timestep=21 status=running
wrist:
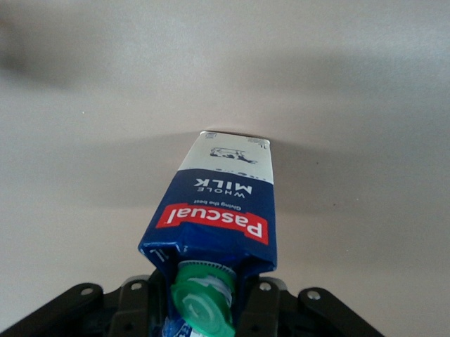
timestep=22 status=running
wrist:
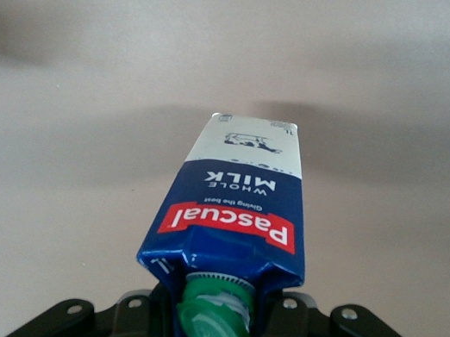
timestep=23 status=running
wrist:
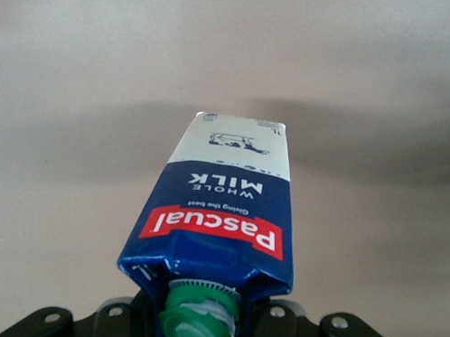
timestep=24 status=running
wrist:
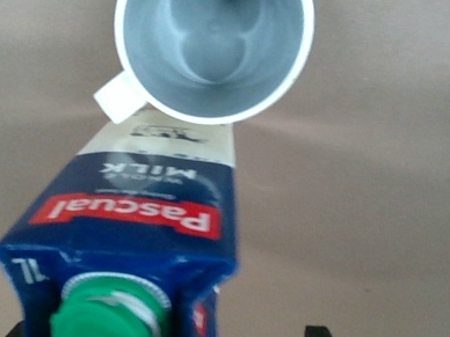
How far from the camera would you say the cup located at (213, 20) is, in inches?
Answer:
10.9
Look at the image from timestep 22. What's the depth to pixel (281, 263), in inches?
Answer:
4.6
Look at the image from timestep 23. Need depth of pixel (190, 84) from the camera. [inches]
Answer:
16.3
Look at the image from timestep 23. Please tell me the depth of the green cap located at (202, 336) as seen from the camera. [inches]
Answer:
4.4
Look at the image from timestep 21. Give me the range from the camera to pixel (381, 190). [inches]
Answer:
12.3
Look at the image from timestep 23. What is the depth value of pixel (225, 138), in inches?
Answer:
7.9
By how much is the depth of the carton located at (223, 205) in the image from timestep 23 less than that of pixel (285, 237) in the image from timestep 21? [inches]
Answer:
7.9
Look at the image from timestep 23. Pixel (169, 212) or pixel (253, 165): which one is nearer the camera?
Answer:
pixel (169, 212)
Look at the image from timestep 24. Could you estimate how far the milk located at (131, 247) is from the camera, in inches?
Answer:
4.3
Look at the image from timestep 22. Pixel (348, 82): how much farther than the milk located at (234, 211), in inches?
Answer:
9.8
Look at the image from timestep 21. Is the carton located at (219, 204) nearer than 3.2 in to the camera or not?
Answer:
No.
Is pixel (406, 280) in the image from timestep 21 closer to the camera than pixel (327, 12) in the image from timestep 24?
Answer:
No.
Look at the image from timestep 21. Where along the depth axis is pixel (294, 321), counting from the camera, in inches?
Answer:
4.1
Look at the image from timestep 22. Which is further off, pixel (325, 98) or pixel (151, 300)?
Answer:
pixel (325, 98)
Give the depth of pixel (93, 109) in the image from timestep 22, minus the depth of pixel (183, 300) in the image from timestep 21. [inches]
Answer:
12.4
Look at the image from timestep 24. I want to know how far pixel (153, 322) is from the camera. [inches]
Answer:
4.3
